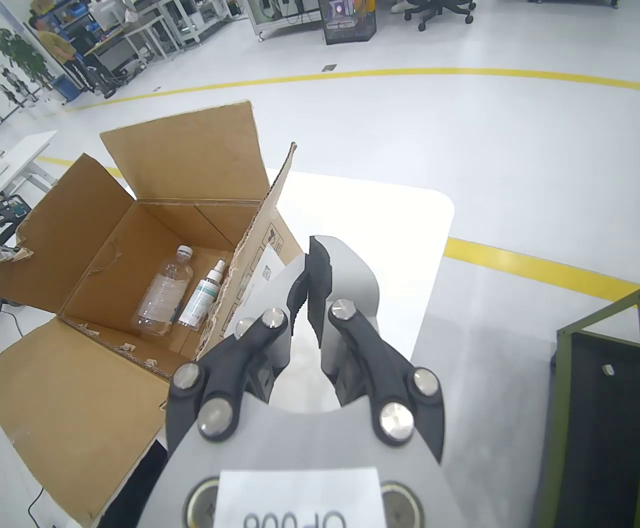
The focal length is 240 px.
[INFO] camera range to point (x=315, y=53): 244 cm
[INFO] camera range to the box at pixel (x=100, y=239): 42 cm
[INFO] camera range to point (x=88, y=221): 39 cm
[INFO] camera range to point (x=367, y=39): 232 cm
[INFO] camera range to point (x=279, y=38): 298 cm
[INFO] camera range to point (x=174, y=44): 382 cm
